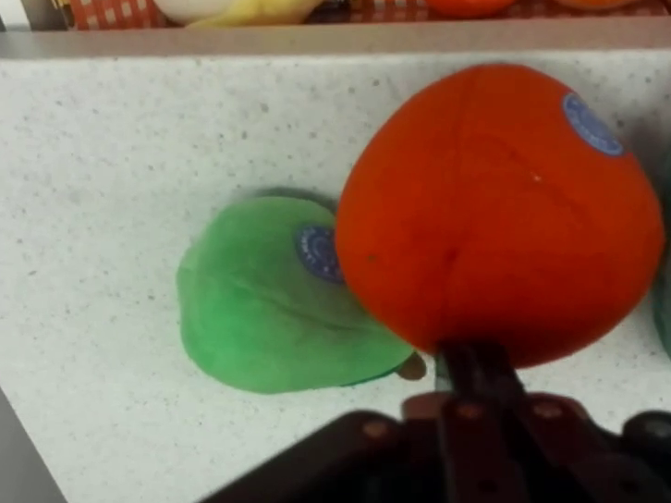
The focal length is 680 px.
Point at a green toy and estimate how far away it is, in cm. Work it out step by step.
Pixel: (274, 311)
Opposite edges: (218, 212), (321, 388)
Size in the image = √((321 − 218)² + (388 − 212)²) = 204 px
Physical size ≈ 6.5 cm
Distance from the camera = focal length × physical size / size in the image = 680 × 6.5 / 204 = 21.7 cm
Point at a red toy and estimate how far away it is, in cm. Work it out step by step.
Pixel: (504, 210)
Opposite edges: (388, 327), (604, 126)
Size in the image = √((604 − 388)² + (327 − 126)²) = 295 px
Physical size ≈ 7.0 cm
Distance from the camera = focal length × physical size / size in the image = 680 × 7.0 / 295 = 16.1 cm
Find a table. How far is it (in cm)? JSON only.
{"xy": [68, 155], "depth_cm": 24.8}
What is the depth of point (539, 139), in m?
0.15
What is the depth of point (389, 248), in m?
0.16
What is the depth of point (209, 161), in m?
0.24
